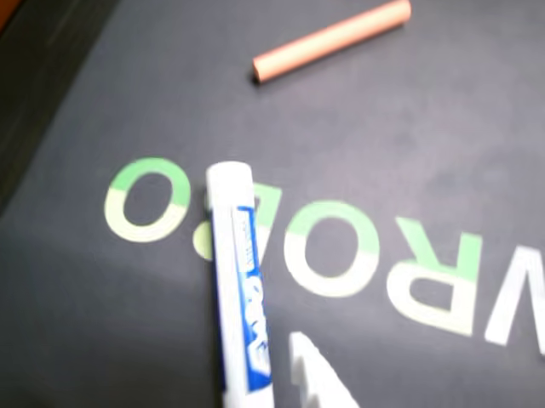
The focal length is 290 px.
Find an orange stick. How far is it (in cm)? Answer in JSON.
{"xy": [332, 39], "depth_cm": 14.1}
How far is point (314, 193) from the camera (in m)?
0.130
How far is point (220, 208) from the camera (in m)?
0.112
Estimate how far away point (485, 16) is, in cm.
14.8
